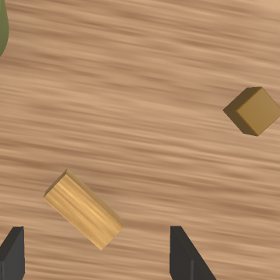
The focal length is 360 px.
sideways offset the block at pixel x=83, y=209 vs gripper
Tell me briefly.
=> 1 cm to the left.
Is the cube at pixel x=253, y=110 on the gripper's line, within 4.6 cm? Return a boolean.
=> False
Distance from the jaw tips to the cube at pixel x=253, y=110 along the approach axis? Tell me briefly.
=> About 10 cm, forward only.
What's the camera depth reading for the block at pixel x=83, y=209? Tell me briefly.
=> The camera is 24 cm from the block at pixel x=83, y=209.
